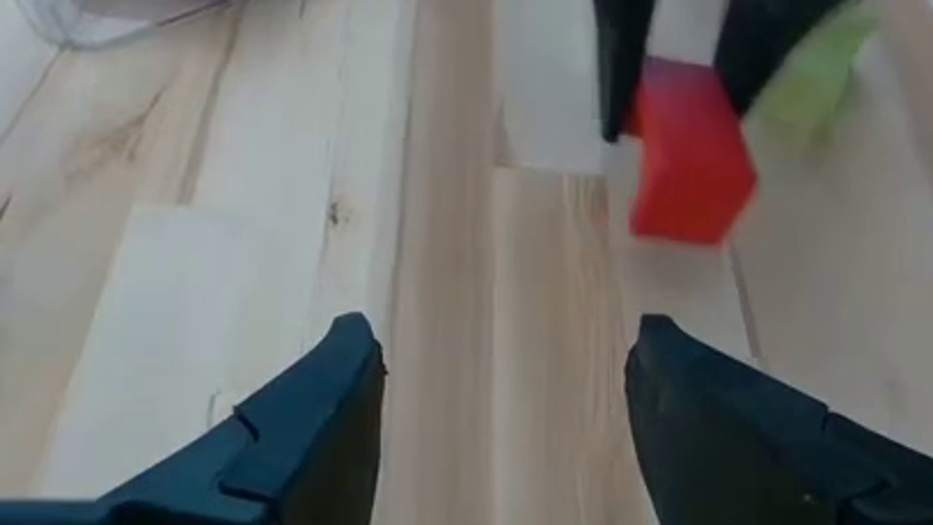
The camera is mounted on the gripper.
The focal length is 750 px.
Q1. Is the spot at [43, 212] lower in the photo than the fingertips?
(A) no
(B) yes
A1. A

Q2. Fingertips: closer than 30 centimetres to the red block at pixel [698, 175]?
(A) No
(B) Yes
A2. B

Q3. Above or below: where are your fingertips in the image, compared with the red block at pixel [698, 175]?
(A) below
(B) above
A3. A

